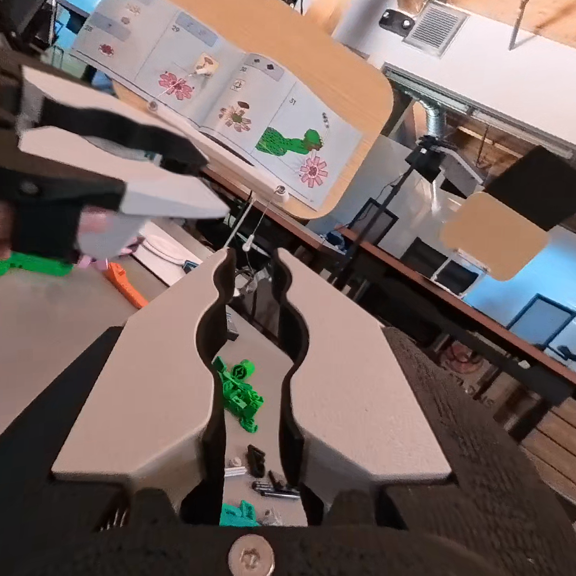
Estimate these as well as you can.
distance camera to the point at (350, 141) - 22in.
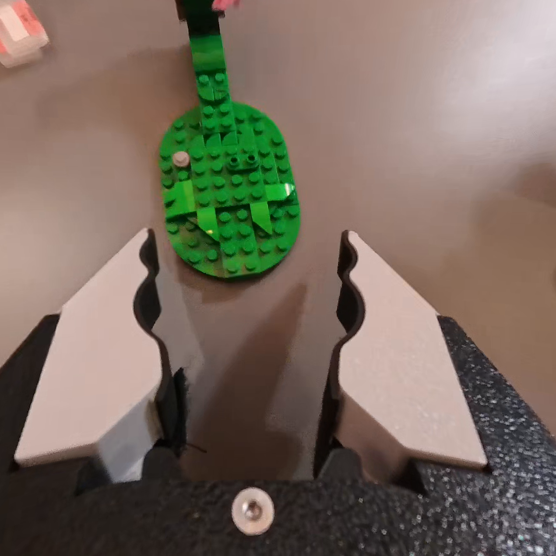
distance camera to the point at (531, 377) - 6in.
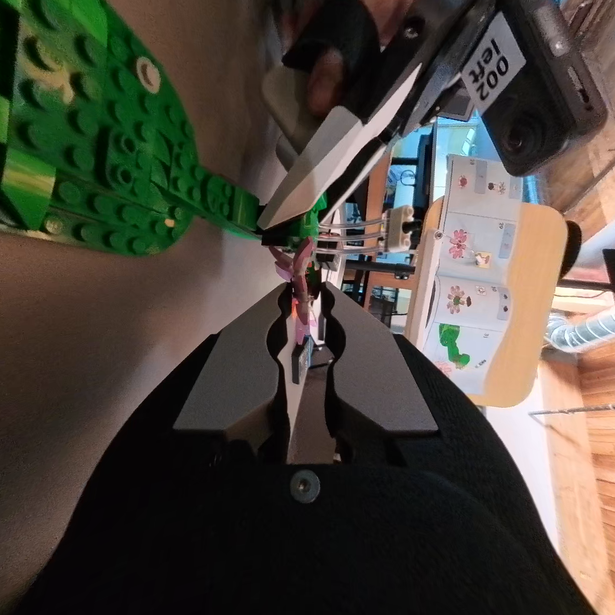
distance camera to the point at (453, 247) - 16in.
